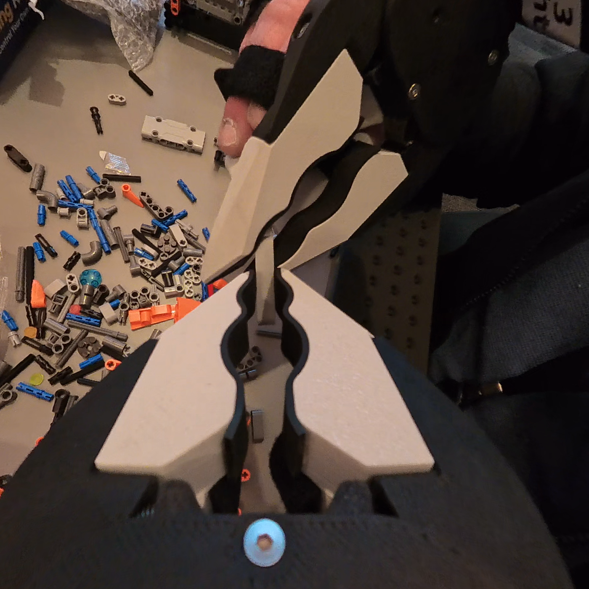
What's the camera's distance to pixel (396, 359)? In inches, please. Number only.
3.5
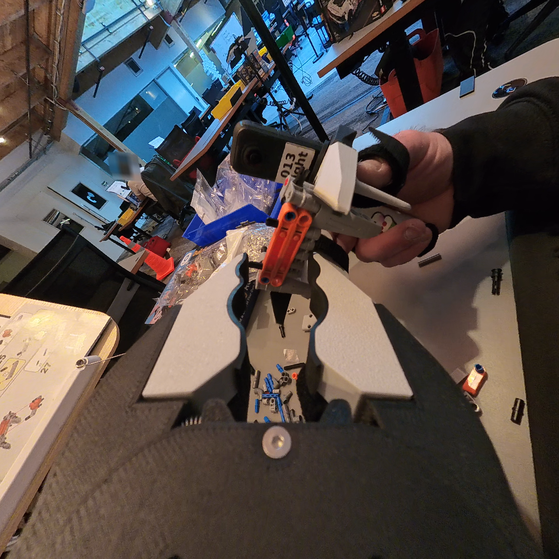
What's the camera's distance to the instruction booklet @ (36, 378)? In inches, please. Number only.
11.2
